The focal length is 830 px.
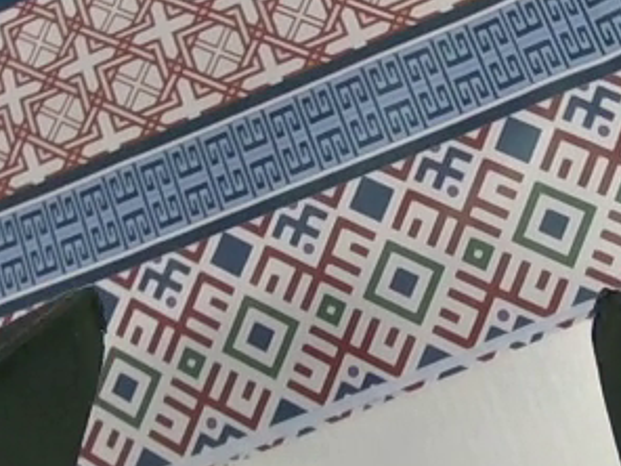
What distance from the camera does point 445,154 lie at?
1.059 ft

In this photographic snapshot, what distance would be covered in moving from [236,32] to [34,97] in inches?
3.79

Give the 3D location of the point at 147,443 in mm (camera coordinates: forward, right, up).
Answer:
(341, -66, -86)

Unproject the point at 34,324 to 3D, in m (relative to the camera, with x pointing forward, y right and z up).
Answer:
(0.126, -0.041, -0.014)

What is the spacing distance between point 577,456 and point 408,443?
0.063 m

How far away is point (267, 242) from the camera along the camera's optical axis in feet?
1.105

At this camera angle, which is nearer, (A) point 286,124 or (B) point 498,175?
(B) point 498,175

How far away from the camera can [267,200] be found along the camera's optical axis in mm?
339

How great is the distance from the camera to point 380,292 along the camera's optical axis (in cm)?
32.3

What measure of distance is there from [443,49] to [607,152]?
0.076 meters

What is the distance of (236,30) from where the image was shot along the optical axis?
1.148 ft

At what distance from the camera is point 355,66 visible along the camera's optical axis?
0.335 m

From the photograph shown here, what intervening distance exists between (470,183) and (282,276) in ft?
0.275

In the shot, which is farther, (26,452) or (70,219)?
(70,219)

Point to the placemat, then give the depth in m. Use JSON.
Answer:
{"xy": [414, 116], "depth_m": 0.328}

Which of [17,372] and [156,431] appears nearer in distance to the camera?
[17,372]

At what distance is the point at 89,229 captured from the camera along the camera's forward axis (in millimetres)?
357

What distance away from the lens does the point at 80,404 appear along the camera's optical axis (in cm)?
14.1
